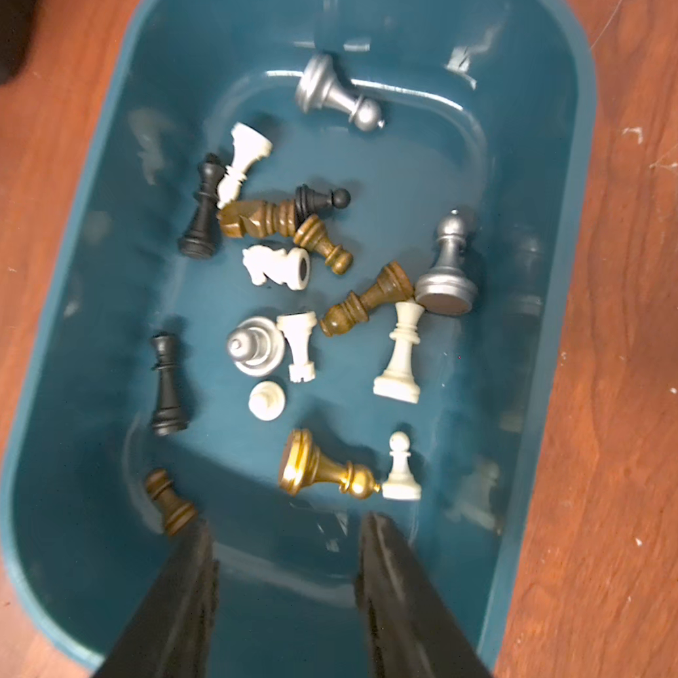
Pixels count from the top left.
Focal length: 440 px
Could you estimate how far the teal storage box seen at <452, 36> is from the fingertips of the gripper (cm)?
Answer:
18.1 cm
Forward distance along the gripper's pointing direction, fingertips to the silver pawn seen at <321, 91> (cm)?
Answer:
15.7 cm
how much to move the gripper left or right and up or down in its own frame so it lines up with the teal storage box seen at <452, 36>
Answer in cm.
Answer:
6.1 cm right, 9.6 cm up
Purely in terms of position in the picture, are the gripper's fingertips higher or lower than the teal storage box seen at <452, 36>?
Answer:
lower
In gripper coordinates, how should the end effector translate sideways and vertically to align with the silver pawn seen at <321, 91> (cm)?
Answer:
0.9 cm right, 7.6 cm up
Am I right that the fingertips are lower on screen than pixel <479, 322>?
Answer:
yes
